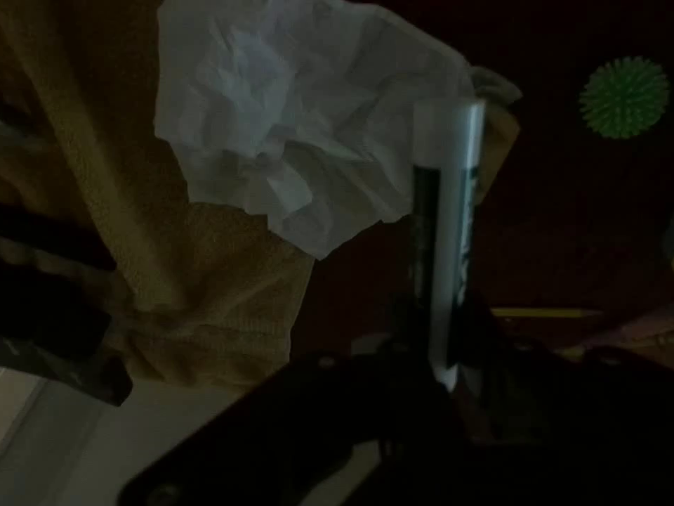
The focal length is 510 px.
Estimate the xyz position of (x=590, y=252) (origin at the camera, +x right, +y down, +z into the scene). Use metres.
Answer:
(0.176, 0.000, 0.356)

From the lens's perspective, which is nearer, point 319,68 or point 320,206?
point 319,68

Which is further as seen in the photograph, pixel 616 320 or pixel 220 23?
pixel 616 320

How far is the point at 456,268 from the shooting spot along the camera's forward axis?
0.487 feet

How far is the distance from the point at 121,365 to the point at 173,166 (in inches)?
8.57

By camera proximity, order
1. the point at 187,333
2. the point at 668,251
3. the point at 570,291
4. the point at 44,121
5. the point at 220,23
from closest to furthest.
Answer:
the point at 220,23 → the point at 668,251 → the point at 44,121 → the point at 570,291 → the point at 187,333

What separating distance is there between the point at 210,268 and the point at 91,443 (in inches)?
67.38

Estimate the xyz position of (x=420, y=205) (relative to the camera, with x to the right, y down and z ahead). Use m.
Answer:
(0.023, -0.013, 0.143)

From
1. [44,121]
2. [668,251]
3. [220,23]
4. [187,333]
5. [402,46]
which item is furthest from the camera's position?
[187,333]

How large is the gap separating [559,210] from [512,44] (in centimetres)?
12.1

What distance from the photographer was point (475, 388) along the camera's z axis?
0.463 ft

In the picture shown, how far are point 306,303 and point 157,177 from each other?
0.172 metres

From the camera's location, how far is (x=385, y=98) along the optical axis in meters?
0.285

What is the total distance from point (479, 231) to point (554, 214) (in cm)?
5.1

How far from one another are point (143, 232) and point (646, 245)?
36.4cm

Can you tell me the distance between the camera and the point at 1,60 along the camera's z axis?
325 mm

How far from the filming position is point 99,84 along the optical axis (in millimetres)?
318

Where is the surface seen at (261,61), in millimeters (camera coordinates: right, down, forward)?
(-37, -95, 256)

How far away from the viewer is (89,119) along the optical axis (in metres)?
0.327

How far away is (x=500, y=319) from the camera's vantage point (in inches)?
16.94

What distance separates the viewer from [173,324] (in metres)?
0.517

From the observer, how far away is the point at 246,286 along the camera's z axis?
44.3cm

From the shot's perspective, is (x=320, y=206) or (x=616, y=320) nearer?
(x=320, y=206)
